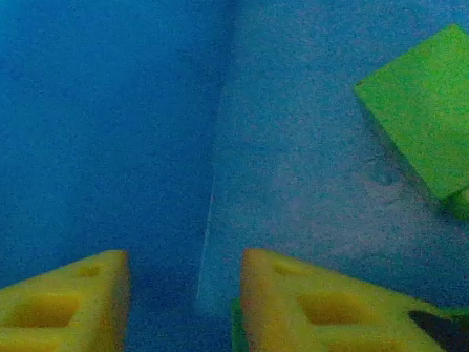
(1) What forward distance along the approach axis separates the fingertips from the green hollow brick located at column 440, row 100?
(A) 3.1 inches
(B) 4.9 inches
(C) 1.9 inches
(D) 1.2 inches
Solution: D
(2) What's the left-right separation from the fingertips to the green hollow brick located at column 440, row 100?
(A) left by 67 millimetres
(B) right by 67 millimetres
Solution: B
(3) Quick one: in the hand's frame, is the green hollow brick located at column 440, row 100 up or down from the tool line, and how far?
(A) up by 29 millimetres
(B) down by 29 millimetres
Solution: A
